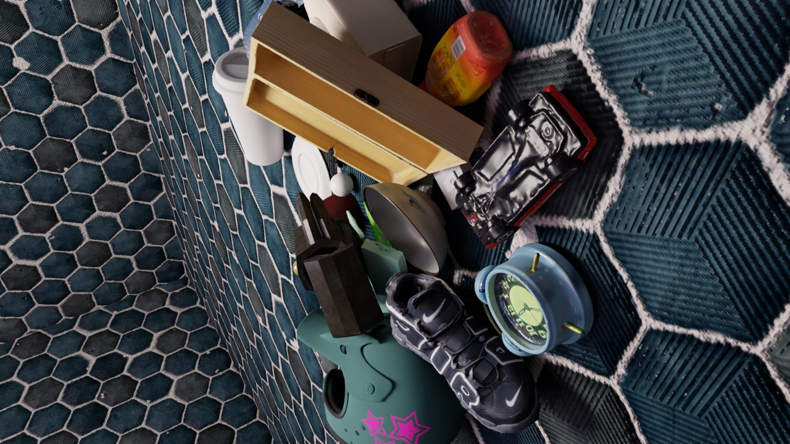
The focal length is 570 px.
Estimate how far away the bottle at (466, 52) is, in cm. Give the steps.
Edges: (497, 17), (438, 99)
True size across the line of sight ≈ 10.8 cm
Apparent size = √((497 - 438)² + (99 - 17)²) = 101 px
Depth = focal length · true size / apparent size = 570 · 10.8 / 101 = 61.0 cm
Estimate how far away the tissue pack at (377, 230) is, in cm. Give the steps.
Edges: (362, 201), (390, 247)
True size across the line of sight ≈ 8.3 cm
Apparent size = √((390 - 362)² + (247 - 201)²) = 54 px
Depth = focal length · true size / apparent size = 570 · 8.3 / 54 = 87.6 cm
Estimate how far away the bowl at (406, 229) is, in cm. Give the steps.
Edges: (372, 184), (439, 273)
True size across the line of sight ≈ 15.0 cm
Apparent size = √((439 - 372)² + (273 - 184)²) = 111 px
Depth = focal length · true size / apparent size = 570 · 15.0 / 111 = 77.0 cm
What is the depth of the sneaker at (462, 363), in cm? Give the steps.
Edges: (389, 279), (532, 423)
True size across the line of sight ≈ 25.0 cm
Apparent size = √((532 - 389)² + (423 - 279)²) = 203 px
Depth = focal length · true size / apparent size = 570 · 25.0 / 203 = 70.2 cm
